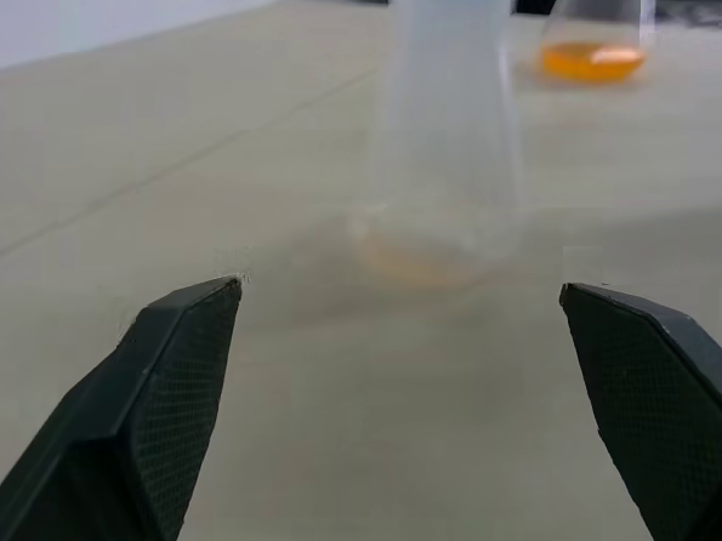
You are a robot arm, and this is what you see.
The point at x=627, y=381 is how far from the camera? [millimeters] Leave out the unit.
76

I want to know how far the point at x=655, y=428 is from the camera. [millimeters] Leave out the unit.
69

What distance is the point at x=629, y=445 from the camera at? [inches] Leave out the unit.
3.0

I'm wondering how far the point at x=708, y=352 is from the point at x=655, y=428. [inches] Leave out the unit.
0.5

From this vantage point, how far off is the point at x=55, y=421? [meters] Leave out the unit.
0.058

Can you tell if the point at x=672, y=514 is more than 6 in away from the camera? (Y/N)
N.

